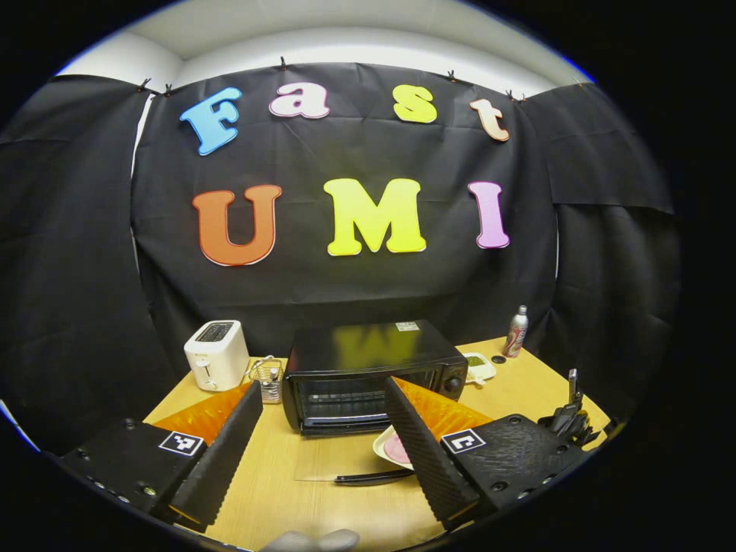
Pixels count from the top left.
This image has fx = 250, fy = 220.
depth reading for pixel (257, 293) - 0.699 m
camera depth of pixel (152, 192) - 0.547 m
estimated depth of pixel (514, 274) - 0.884 m
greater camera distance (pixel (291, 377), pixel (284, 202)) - Pixel (284, 202)
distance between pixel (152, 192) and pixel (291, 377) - 0.823 m
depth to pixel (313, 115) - 0.683 m
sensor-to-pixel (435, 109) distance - 0.770 m
